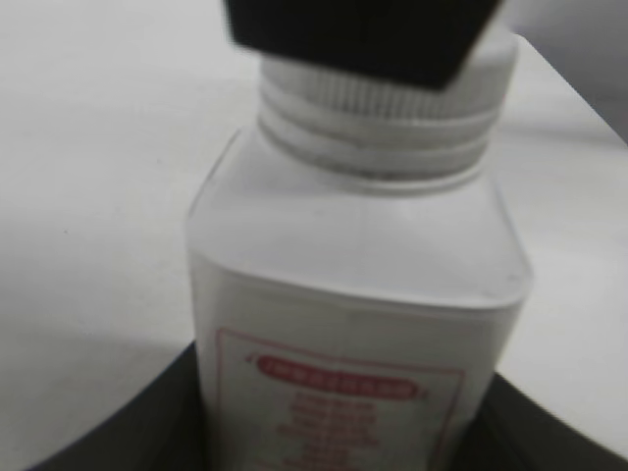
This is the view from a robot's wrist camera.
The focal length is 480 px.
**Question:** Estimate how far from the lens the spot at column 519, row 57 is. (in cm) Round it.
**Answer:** 53 centimeters

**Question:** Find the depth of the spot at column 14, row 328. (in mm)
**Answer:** 171 millimeters

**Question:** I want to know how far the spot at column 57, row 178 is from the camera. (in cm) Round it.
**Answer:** 25 centimeters

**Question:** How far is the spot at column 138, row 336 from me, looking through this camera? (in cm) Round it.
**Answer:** 17 centimeters

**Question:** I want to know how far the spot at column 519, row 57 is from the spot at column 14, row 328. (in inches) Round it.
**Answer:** 21 inches

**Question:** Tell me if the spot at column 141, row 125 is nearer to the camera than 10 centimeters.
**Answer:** no

